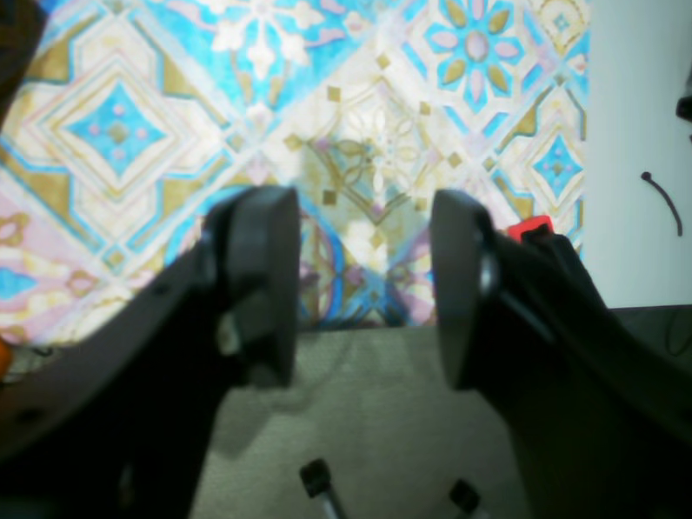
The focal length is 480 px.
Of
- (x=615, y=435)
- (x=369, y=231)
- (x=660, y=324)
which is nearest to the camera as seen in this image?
(x=615, y=435)

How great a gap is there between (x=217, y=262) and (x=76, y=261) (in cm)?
15.3

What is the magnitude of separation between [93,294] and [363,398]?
0.927m

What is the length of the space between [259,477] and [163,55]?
962 millimetres

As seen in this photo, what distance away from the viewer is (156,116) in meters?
0.216

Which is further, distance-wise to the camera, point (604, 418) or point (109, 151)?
point (109, 151)

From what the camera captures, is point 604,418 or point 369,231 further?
point 369,231

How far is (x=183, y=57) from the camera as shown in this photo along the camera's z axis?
21.9cm

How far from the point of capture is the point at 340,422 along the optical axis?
3.473ft

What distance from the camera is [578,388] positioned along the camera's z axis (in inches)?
2.64

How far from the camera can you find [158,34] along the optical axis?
0.215m

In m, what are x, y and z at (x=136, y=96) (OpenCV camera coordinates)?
(-0.093, -0.073, 0.213)

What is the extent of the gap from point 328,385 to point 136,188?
2.909 ft

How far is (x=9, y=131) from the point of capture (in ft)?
0.646

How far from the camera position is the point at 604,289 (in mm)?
316

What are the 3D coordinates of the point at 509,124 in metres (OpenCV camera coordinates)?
(0.099, -0.082, 0.285)

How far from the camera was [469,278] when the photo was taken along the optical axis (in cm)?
9.0

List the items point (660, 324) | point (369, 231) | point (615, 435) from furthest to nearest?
point (660, 324)
point (369, 231)
point (615, 435)

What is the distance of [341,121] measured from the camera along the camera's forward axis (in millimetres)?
246

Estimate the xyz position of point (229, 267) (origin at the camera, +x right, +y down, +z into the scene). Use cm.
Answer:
(-2.1, 0.1, 8.6)

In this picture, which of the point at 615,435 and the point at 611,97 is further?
the point at 611,97

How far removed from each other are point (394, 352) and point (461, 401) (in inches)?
9.06

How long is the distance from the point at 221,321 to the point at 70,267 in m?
0.152
